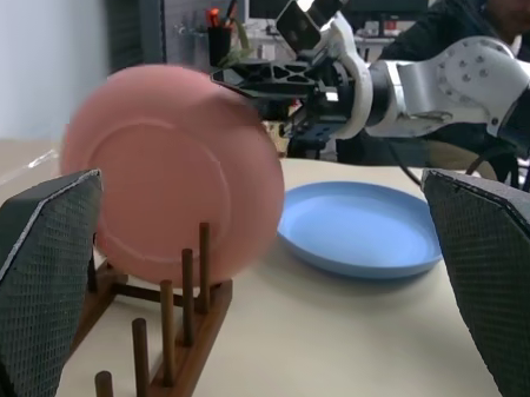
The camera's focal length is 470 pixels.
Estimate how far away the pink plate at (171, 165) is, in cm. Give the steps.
Physical size ~ 17.5 cm
Edge pixels: (127, 69), (223, 278)
Size in pixels = sqrt((223 - 127)**2 + (278 - 69)**2) = 230 px
Distance from the camera = focal length * physical size / size in pixels = 470 * 17.5 / 230 = 35.8 cm
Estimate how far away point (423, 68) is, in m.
0.374
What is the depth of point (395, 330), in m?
0.369
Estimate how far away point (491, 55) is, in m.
0.346
